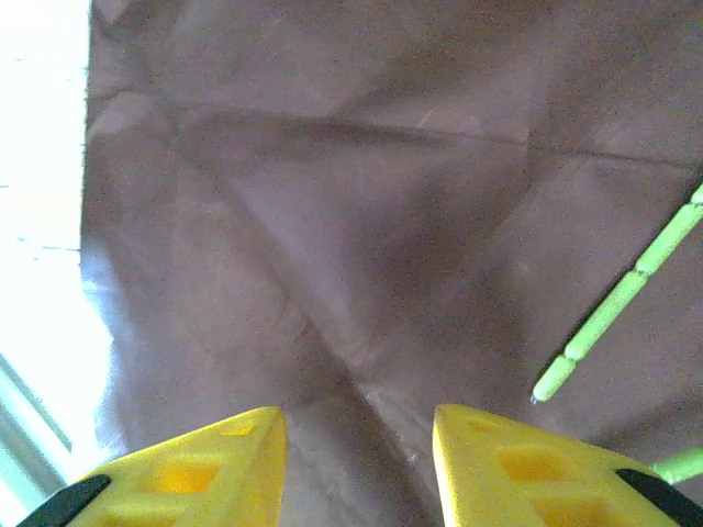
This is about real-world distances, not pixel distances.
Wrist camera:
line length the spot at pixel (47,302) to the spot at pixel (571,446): 163 millimetres.
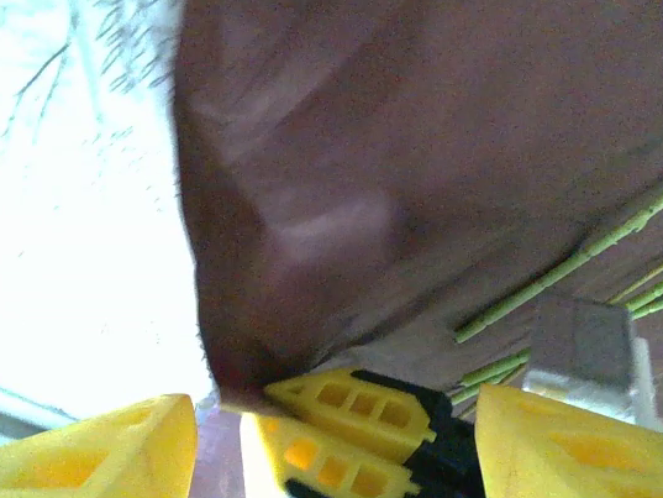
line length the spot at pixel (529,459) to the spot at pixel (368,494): 86 millimetres.
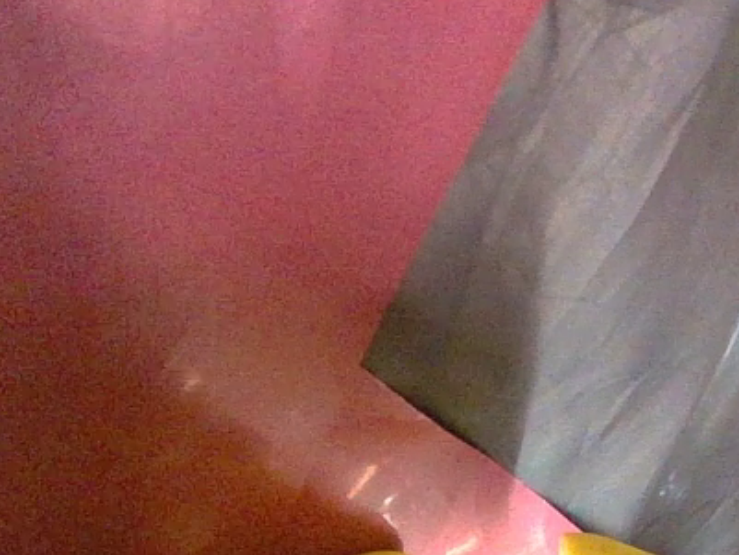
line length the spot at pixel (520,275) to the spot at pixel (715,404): 63 millimetres.
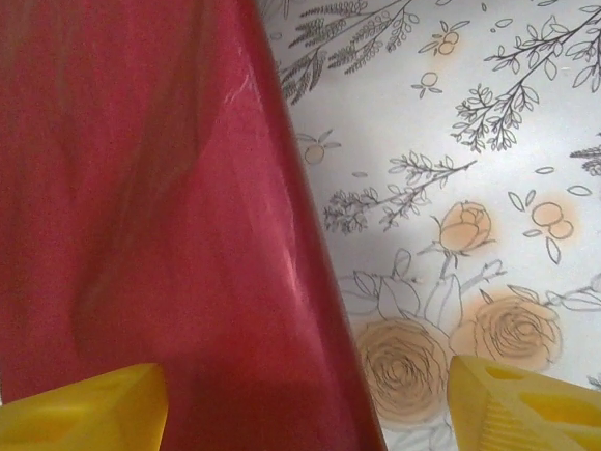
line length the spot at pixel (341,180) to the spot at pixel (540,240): 73 millimetres.
